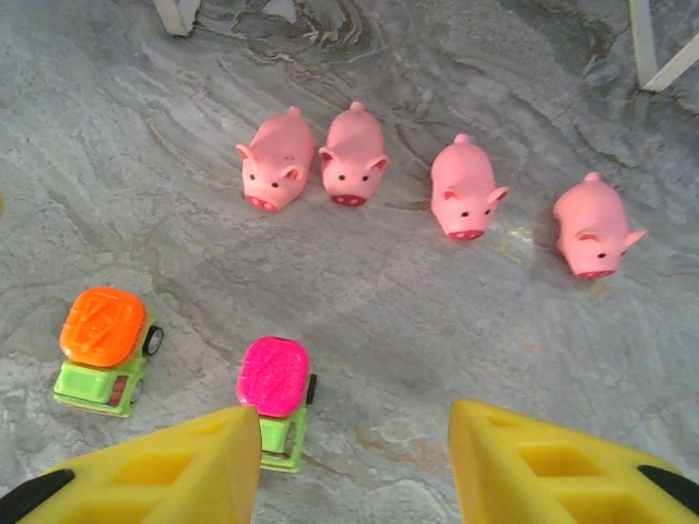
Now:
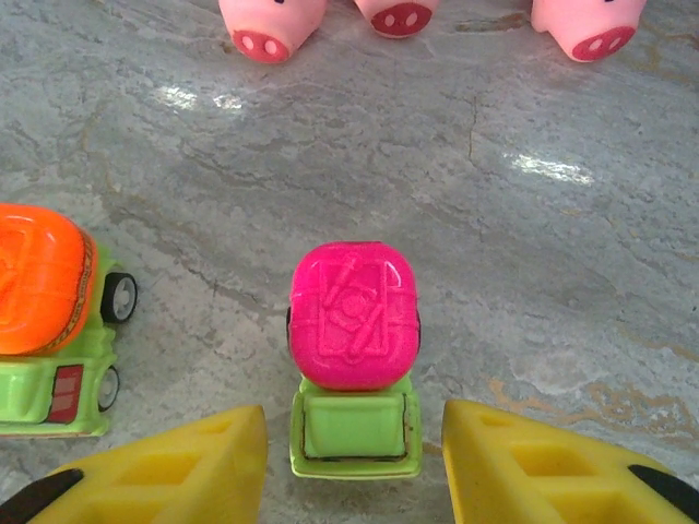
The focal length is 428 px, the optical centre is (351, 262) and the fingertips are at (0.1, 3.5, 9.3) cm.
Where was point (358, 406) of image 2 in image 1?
[266, 424]
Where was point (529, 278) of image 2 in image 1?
[392, 370]
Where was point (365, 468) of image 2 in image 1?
[265, 460]
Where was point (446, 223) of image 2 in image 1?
[351, 327]
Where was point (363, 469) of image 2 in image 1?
[264, 460]
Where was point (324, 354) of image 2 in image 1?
[253, 395]
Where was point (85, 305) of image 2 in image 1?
[137, 345]
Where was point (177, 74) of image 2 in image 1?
[210, 207]
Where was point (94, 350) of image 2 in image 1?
[134, 369]
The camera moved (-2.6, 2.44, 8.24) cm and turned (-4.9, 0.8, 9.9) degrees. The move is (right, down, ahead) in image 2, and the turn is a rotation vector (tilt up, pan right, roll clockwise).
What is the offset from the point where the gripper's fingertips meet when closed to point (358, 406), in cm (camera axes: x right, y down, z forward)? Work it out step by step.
In image 1: (266, 424)
Lens distortion: small
With the camera's turn undone = (266, 424) rotated by (4.9, -0.8, -9.9) degrees = (288, 396)
Disparity in x = 288 − 358 = -70 px
Pixels from centre = 288 − 351 = -63 px
Depth = (focal length × move right − pixels from centre × move ahead) ÷ disparity = (428 × (-2.6) − (-63) × 8.24) ÷ (-70) = (-1112.8 − (-519.12)) ÷ (-70) = -593.68 ÷ (-70) = 8.5 cm
Right of the camera = (x − centre x) × depth ÷ focal length = (358 − 351) × 8.5 ÷ 428 = 0.1 cm
Down from the camera = (y − centre y) × depth ÷ focal length = (406 − 262) × 8.5 ÷ 428 = 2.9 cm
From the fingertips = (right, down, depth) − fingertips = (0.1, 2.9, 8.5) − (0.1, 3.5, 9.3) = (0.0, -0.6, -0.8) cm
Would closing now pinch that exact spot? maybe
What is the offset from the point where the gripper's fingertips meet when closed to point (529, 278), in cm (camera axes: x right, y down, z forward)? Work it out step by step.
In image 1: (392, 370)
Lens distortion: small
With the camera's turn undone = (392, 370) rotated by (4.9, -0.8, -9.9) degrees = (400, 324)
Disparity in x = 400 − 529 = -129 px
Pixels from centre = 400 − 351 = 49 px
Depth = (focal length × move right − pixels from centre × move ahead) ÷ disparity = (428 × (-2.6) − 49 × 8.24) ÷ (-129) = (-1112.8 − 403.76) ÷ (-129) = -1516.56 ÷ (-129) = 11.8 cm
Right of the camera = (x − centre x) × depth ÷ focal length = (529 − 351) × 11.8 ÷ 428 = 4.9 cm
Down from the camera = (y − centre y) × depth ÷ focal length = (278 − 262) × 11.8 ÷ 428 = 0.4 cm
From the fingertips = (right, down, depth) − fingertips = (4.9, 0.4, 11.8) − (0.1, 3.5, 9.3) = (4.8, -3.1, 2.5) cm
Would closing now pinch that exact spot? no
